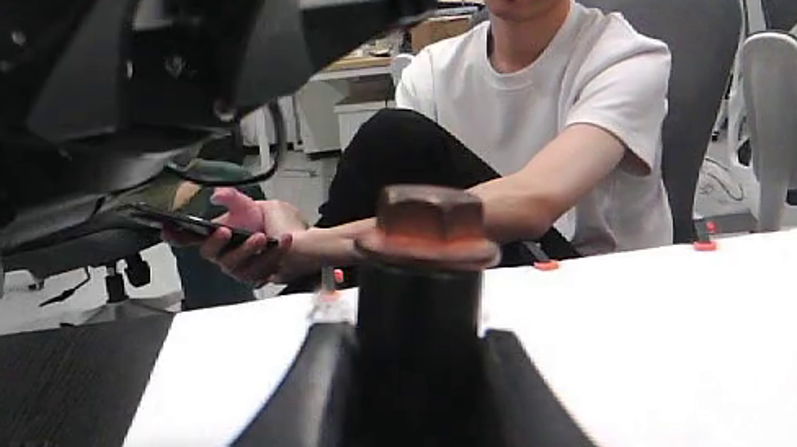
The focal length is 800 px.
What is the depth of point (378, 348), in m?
0.10
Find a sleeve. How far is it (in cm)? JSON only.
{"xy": [621, 92], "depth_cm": 88.3}
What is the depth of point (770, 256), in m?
0.69
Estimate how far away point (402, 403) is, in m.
0.10
